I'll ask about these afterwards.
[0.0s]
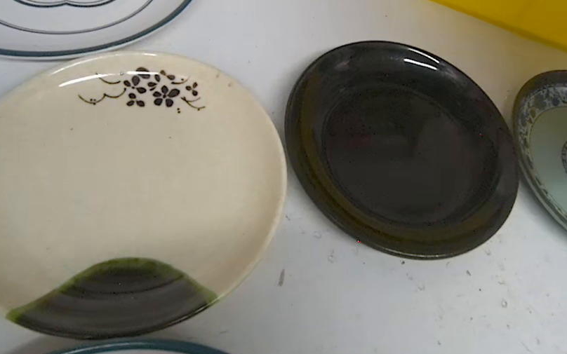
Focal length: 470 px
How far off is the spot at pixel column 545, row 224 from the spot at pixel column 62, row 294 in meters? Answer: 0.270
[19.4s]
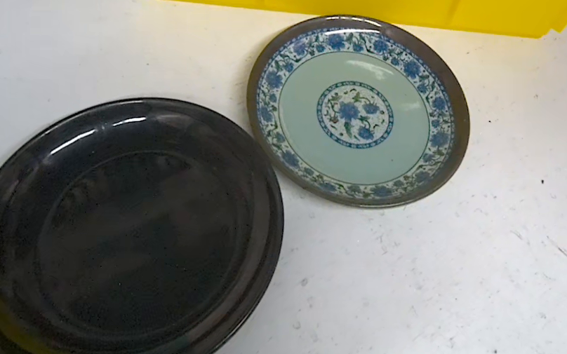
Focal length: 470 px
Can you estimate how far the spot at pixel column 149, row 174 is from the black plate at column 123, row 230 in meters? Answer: 0.032
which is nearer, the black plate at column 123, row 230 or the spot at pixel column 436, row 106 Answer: black plate at column 123, row 230
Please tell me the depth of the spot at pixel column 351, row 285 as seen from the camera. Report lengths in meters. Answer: 0.271
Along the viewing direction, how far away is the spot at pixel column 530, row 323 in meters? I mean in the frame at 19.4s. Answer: 0.263
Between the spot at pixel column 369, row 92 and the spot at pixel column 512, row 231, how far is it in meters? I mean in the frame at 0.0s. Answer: 0.125
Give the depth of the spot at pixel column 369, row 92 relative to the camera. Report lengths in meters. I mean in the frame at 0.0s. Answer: 0.313
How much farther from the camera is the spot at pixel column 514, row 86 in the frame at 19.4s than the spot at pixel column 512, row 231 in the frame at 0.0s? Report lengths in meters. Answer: 0.068
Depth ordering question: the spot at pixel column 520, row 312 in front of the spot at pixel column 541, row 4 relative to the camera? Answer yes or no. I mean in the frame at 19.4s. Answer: yes
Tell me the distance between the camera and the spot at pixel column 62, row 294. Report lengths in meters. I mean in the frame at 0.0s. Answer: 0.231
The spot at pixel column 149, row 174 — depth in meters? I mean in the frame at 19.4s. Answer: 0.291
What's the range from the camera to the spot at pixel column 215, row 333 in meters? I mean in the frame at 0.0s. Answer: 0.238
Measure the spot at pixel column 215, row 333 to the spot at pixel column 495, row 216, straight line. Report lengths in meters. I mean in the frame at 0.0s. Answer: 0.164
